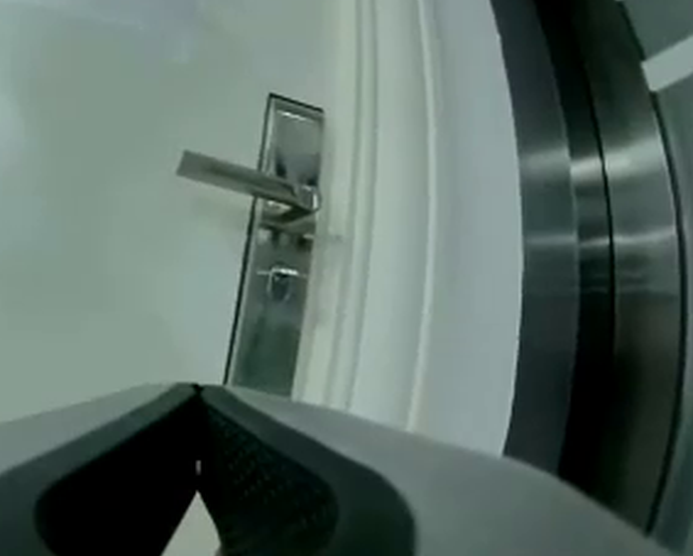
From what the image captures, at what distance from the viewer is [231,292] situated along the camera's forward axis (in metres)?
0.35

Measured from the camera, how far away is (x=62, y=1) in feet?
0.78

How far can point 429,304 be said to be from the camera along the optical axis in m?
0.41

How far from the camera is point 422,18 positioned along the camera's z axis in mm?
442

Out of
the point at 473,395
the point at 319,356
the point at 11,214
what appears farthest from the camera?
the point at 473,395

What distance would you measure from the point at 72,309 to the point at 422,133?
16.18 inches

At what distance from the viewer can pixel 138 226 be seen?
0.30 meters

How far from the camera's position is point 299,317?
0.38 meters

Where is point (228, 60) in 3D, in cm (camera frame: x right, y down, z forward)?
(-11.6, -23.9, 34.7)

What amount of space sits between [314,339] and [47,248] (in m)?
0.27

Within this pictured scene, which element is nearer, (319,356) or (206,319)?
(206,319)

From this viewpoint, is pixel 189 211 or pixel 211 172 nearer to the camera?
pixel 211 172

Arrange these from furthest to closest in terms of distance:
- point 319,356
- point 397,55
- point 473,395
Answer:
point 473,395
point 397,55
point 319,356

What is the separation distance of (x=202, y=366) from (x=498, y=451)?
1.353ft

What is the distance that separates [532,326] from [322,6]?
0.51m

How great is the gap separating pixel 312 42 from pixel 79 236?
0.36m

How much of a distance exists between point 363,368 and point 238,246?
171mm

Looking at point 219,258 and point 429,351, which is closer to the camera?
point 219,258

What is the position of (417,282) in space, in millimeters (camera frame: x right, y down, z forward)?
(73, 6, 403)

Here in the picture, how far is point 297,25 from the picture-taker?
396 millimetres

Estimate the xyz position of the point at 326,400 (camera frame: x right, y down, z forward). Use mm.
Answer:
(-15, 119, 371)

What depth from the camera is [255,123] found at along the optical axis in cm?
36.3

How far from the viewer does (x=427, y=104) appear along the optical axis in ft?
1.40
